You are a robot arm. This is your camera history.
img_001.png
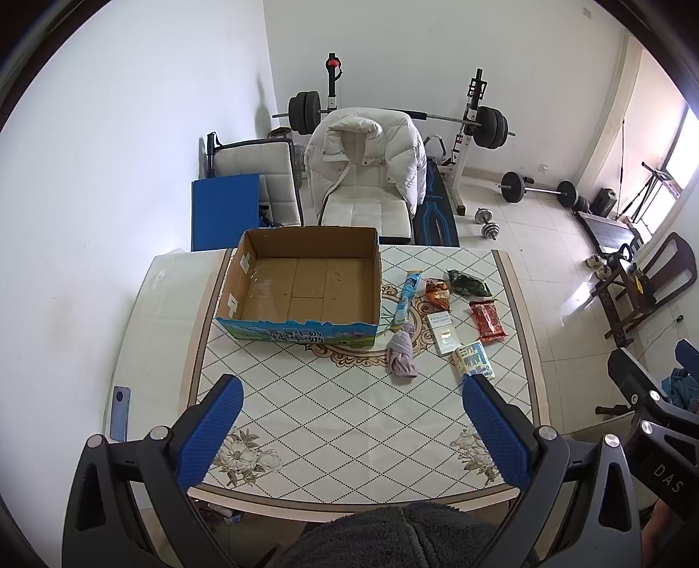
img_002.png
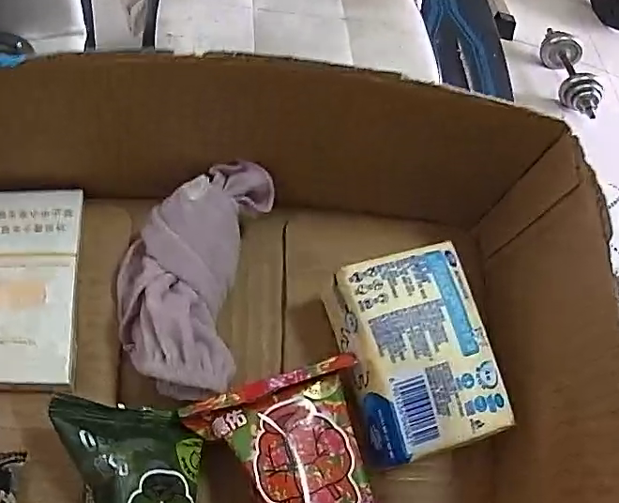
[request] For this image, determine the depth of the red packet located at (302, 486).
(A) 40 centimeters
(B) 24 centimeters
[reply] B
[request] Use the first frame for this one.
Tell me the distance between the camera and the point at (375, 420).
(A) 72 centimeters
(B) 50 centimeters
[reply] B
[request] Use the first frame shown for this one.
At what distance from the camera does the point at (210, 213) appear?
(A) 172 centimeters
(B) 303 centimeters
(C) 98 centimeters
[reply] C
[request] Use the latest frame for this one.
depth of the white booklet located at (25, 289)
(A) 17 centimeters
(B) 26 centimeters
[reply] B
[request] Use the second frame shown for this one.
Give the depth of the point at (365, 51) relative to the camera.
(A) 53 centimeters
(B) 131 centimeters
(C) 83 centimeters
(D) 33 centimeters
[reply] C
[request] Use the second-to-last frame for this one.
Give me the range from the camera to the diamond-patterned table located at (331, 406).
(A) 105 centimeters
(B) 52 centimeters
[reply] B
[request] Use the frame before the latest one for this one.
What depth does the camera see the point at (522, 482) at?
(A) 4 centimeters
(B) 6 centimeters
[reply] B
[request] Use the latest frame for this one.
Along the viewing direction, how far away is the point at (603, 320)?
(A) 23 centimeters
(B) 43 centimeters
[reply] A
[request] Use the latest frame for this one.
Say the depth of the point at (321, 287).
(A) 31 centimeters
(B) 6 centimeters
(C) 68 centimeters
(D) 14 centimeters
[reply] A
